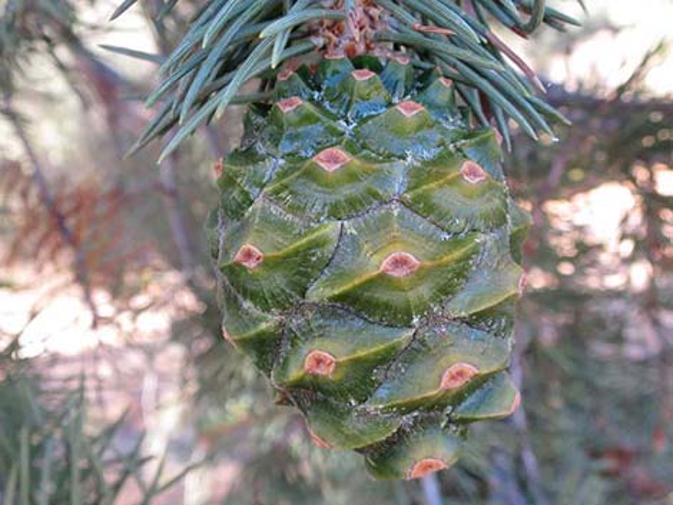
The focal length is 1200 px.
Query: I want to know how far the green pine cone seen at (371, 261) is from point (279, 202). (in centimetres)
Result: 1.6 centimetres
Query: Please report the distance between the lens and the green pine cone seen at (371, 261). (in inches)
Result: 6.6 inches
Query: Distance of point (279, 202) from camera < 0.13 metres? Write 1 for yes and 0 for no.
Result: 0
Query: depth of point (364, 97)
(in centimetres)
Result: 17.7 centimetres
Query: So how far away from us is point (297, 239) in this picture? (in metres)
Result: 0.169 metres
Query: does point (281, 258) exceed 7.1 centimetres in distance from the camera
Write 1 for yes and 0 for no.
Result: 1
